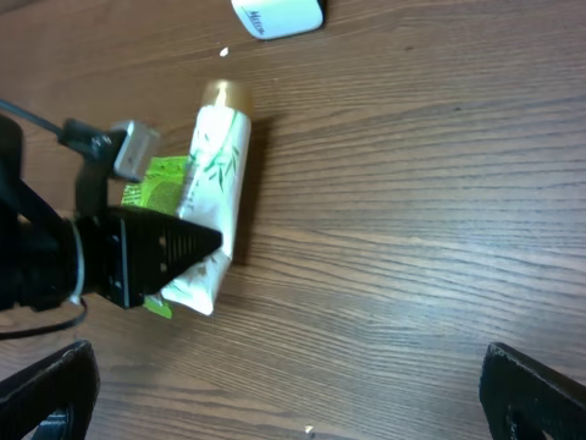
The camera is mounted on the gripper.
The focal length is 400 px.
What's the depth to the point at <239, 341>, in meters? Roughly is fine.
0.39 meters.

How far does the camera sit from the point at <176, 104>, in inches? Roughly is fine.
19 inches.

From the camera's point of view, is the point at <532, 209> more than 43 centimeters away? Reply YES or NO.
NO.

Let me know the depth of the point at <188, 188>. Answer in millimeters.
362 millimeters.

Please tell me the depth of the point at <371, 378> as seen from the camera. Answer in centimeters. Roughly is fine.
32 centimeters.

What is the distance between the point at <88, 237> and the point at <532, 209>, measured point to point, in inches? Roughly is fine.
13 inches.

